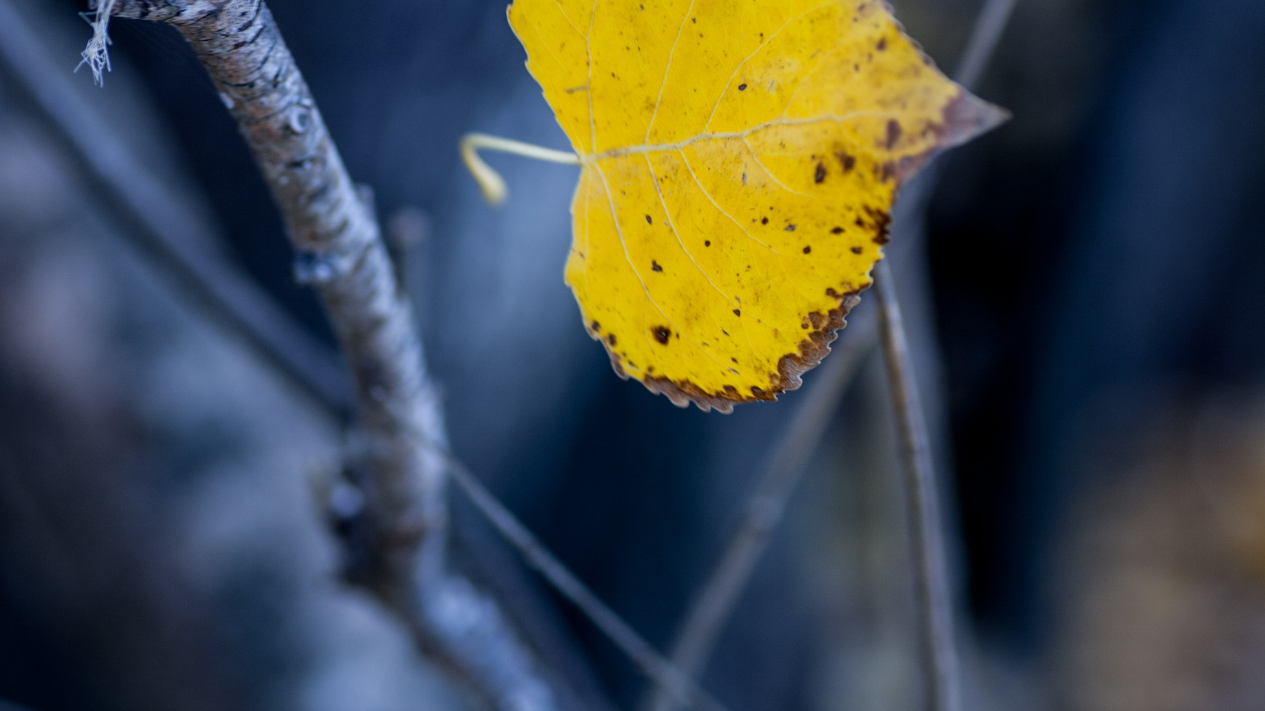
Question: Compute the norm of the vector from the leaf petiole at (509, 148) to the yellow leaf at (716, 111). Measure in millimeters. Roughly is fine.
Answer: 28 millimeters

Question: How far away from the viewer does the yellow leaf at (716, 111) sit, in millimeters? Roughly is fine.
Answer: 99 millimeters

